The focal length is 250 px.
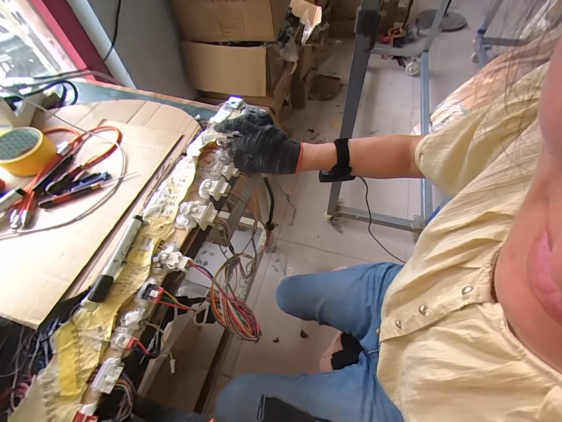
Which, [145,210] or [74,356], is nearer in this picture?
[74,356]

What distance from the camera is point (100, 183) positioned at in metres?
0.464

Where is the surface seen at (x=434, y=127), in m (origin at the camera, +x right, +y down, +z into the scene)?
(0.832, -0.453, 1.384)

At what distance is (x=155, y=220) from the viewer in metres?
0.417

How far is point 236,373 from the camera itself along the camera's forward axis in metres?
0.964

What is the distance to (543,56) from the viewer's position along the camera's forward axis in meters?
1.485

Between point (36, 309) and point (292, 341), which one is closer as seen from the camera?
point (36, 309)

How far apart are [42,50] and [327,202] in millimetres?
1211

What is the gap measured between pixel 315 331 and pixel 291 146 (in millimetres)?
853

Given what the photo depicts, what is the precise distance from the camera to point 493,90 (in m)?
1.371

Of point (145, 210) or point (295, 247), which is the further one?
point (295, 247)

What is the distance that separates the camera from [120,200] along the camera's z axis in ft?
1.465

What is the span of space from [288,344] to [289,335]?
0.031m

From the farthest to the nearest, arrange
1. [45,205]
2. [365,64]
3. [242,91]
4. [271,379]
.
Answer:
[242,91] > [365,64] > [271,379] > [45,205]

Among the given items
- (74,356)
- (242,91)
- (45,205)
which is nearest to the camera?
(74,356)

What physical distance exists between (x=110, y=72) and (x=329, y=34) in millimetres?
1769

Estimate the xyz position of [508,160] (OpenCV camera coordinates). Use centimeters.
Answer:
(20.2, -4.5, 22.6)

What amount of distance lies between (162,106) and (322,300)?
61.7cm

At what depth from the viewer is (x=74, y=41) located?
86.6cm

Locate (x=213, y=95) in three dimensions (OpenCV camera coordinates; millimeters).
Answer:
(-355, -602, 1331)

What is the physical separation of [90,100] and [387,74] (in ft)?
6.842

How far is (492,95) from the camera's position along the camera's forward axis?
1368 millimetres

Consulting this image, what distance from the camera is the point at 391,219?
1114mm
